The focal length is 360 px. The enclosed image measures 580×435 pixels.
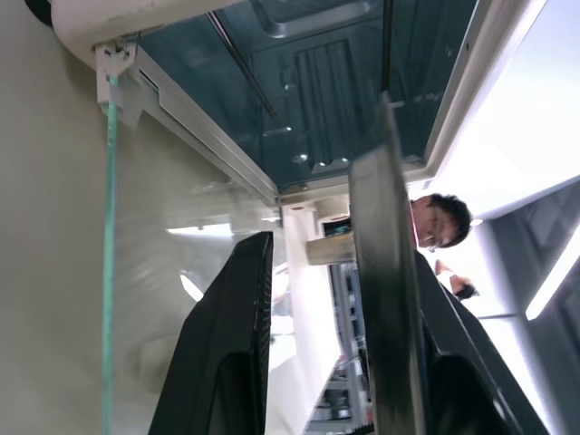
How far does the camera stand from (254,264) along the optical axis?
78mm

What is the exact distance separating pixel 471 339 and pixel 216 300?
49 mm

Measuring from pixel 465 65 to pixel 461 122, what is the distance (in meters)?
0.062

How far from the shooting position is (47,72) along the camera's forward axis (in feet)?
0.445

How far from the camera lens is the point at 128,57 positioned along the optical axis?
0.483 feet

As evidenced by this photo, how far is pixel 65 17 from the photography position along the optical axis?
0.137 metres

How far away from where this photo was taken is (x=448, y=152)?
1.006ft

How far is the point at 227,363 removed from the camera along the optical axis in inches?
2.40

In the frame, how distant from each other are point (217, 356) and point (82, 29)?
142 millimetres

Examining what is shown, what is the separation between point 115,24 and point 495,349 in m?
0.160

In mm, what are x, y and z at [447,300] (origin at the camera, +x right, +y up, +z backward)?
(31, -16, -71)

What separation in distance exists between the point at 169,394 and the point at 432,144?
1.002ft

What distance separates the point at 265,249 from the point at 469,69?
0.610ft

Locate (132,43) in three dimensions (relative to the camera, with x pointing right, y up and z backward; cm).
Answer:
(-6.5, 7.3, -14.6)

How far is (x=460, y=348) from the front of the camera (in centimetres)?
6.3

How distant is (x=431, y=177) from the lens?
0.331m

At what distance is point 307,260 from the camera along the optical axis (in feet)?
2.247

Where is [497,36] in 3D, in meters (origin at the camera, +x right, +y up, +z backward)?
(0.101, 0.090, -0.172)
